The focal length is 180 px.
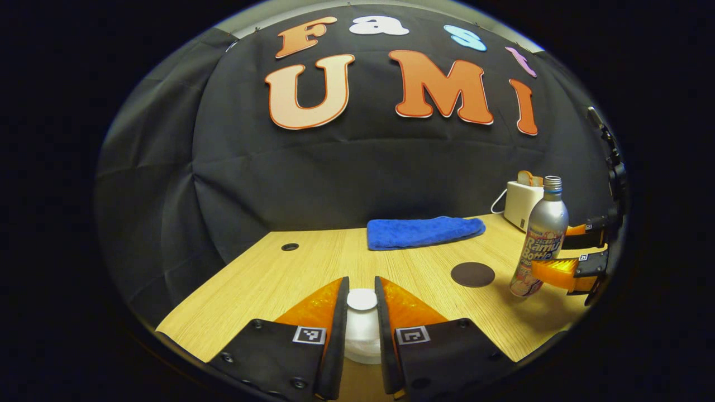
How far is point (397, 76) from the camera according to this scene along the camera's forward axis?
416mm

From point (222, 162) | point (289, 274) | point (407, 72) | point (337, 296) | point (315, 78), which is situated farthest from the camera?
point (222, 162)

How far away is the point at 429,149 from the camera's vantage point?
0.50 meters

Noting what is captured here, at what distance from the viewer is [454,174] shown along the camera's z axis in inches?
20.69

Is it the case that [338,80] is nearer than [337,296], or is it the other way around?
[337,296]

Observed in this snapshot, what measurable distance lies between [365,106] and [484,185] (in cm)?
51.5

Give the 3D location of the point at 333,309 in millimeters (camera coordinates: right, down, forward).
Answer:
(-15, 73, 92)

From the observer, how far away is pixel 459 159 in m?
0.50

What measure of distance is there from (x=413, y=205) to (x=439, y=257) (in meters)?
0.25

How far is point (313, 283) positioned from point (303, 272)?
5.2 centimetres

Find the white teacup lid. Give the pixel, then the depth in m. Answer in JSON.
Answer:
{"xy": [362, 326], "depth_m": 0.089}

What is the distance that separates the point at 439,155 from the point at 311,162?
0.41 meters

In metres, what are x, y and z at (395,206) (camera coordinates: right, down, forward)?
(0.125, 0.006, 0.584)

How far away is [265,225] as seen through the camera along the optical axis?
0.61 meters

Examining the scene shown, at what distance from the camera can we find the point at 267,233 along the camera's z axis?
0.62 m

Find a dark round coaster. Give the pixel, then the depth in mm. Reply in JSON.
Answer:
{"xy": [472, 274], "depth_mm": 272}

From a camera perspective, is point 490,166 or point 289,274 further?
point 490,166

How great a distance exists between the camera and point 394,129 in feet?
1.61

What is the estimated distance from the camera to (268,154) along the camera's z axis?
527 millimetres
